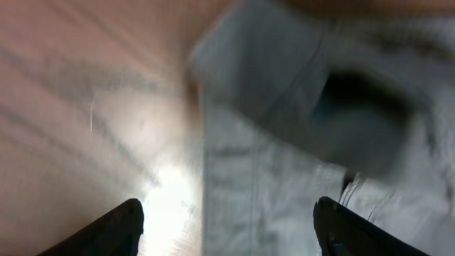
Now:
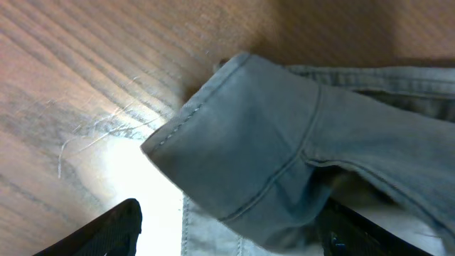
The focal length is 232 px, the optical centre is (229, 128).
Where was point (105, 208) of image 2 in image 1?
[132, 156]
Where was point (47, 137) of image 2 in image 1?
[80, 93]
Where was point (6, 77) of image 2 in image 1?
[42, 38]
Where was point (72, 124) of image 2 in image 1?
[101, 81]
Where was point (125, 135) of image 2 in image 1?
[149, 90]
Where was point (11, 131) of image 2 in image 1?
[47, 88]
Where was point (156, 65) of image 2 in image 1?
[174, 25]
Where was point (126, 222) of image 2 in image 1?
on the gripper
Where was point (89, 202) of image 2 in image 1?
[118, 151]
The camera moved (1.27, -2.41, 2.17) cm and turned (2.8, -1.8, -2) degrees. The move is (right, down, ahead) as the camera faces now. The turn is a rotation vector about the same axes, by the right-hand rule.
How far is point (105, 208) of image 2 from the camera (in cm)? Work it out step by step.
In image 1: (132, 156)
Lens distortion: small
With the camera's turn undone = (132, 156) rotated by (-2.8, 1.8, 2) degrees = (139, 164)
Disparity in y = 164 - 208 = -44 px
Pixels from centre = 164 - 128 = 36 px
Depth = (focal length · move down - pixels from centre · move ahead) / disparity = (232 · (-2.41) - 36 · 2.17) / (-44) = (-559.12 - 78.12) / (-44) = -637.24 / (-44) = 14.5 cm
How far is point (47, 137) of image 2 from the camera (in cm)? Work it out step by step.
In image 1: (80, 93)
Lens distortion: small
With the camera's turn undone = (80, 93) rotated by (-2.8, 1.8, 2) degrees = (92, 100)
Disparity in x = 92 - 47 = 45 px
Pixels from centre = 92 - 229 = -137 px
Depth = (focal length · move right - pixels from centre · move ahead) / disparity = (232 · 1.27 - (-137) · 2.17) / 45 = (294.64 - (-297.29)) / 45 = 591.93 / 45 = 13.2 cm
